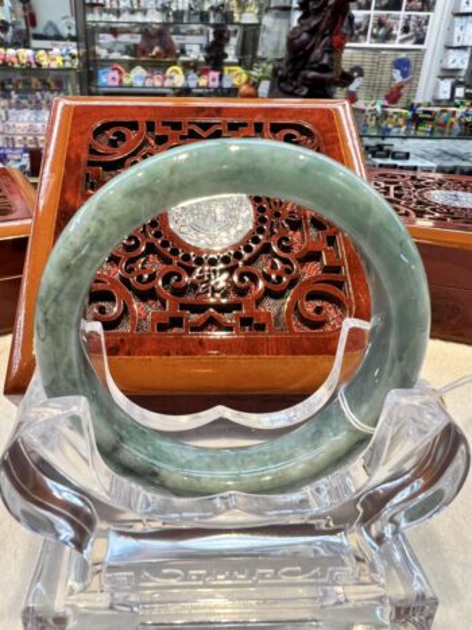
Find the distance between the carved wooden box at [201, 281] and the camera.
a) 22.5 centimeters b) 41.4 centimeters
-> a)
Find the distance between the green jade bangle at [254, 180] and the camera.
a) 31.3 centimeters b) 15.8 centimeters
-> b)
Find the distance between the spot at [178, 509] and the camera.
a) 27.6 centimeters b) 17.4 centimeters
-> b)
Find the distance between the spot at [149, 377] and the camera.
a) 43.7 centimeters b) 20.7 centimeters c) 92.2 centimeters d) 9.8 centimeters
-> b)
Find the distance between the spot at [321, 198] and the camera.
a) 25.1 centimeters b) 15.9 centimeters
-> b)
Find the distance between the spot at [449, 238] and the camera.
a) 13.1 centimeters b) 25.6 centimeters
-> b)
